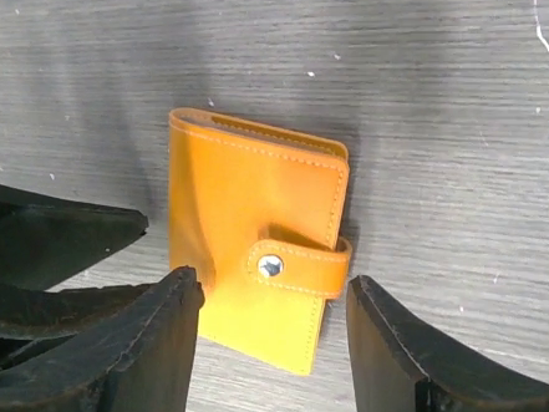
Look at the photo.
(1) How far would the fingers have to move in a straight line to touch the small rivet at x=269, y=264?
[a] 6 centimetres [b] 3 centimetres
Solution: a
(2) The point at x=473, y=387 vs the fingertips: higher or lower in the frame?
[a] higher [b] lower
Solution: b
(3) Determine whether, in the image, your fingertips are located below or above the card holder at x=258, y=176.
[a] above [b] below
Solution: b
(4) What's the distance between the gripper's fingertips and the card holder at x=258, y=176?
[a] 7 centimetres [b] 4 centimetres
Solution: a
